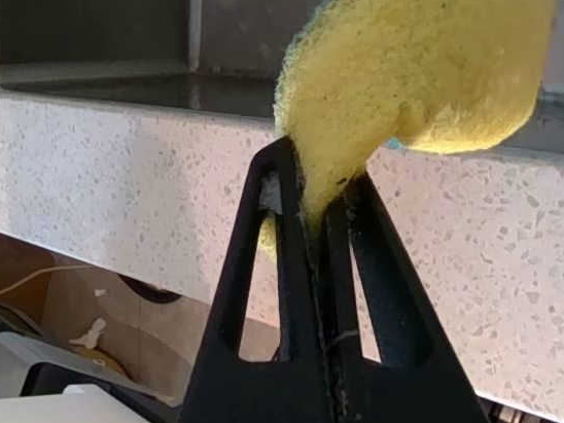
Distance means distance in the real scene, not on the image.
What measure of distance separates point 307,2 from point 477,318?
348 millimetres

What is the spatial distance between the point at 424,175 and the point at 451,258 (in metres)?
0.04

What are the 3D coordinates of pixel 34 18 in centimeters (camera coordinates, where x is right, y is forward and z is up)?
(-19.0, 48.9, 14.8)

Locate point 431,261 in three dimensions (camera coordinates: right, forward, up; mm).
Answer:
(67, 303, -22)

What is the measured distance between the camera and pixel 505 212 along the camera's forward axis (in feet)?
0.93

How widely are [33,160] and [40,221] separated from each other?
1.68 inches

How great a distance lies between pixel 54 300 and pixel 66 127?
4.688 ft

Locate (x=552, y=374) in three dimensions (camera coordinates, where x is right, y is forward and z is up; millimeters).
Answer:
(111, 280, -67)

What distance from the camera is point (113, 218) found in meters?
0.41

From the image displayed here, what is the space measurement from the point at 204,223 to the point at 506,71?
0.26 m

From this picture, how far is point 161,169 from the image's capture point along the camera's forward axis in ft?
1.25

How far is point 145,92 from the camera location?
0.46m

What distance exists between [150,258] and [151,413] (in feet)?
0.47

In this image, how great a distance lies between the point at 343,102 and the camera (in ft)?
0.39

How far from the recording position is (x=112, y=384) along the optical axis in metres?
0.49

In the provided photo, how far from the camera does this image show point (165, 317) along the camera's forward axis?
60.16 inches

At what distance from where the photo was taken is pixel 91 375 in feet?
1.63

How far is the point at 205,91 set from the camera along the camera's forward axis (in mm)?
489
